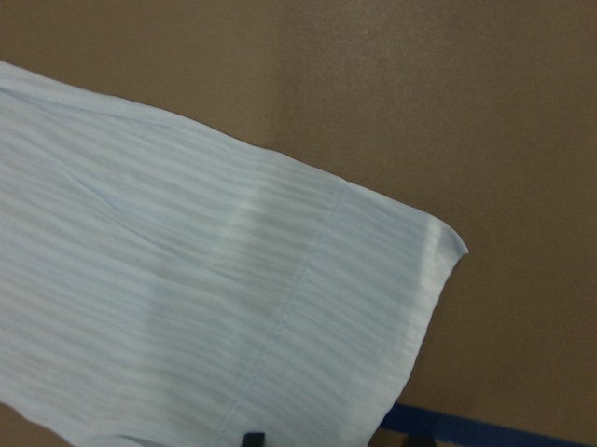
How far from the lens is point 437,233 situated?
0.153m

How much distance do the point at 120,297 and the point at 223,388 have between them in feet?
0.162

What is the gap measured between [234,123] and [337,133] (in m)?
0.037

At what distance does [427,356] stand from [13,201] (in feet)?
0.522

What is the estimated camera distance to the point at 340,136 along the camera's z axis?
0.155 m

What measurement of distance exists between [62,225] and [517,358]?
16.9cm

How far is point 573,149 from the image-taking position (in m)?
0.152

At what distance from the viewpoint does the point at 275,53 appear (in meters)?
0.156

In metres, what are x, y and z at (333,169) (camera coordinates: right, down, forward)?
(0.012, -0.019, 0.155)

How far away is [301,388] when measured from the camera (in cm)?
15.0

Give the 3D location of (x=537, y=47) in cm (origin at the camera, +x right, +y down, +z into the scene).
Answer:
(8.5, -6.3, 15.3)

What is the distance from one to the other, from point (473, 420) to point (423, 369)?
0.024 m

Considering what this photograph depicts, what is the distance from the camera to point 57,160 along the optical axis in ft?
0.517

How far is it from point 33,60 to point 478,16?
0.537ft

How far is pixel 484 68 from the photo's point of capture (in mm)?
154

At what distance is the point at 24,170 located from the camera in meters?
0.157

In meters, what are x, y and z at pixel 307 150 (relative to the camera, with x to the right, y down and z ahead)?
(0.003, -0.026, 0.155)

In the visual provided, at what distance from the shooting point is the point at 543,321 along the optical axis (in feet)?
0.494
